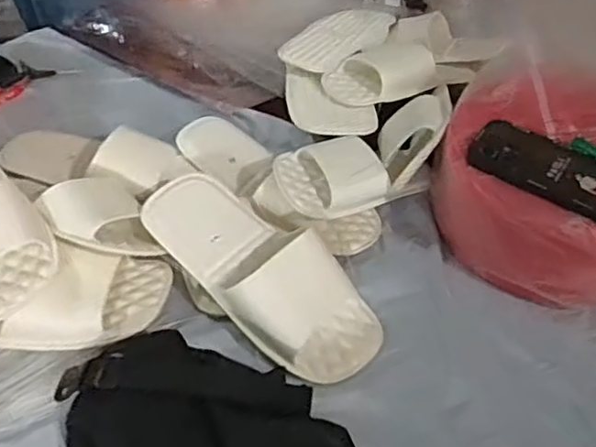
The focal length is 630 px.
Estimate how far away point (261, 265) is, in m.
0.59
